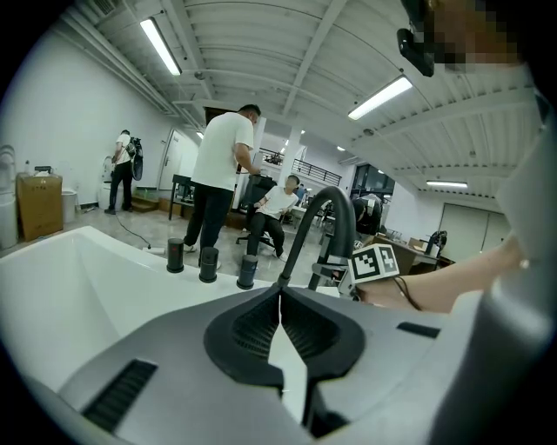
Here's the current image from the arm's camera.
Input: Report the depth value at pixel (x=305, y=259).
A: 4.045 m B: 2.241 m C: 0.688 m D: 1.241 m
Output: B
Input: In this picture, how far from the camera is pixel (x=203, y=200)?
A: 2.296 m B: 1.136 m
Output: B
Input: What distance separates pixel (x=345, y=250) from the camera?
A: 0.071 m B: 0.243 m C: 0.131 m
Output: C
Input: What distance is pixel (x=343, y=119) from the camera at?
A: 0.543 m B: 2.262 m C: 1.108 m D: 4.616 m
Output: B
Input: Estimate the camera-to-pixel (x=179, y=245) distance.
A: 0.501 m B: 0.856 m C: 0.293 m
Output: C
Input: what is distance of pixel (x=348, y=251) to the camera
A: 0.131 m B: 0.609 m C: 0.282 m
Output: A
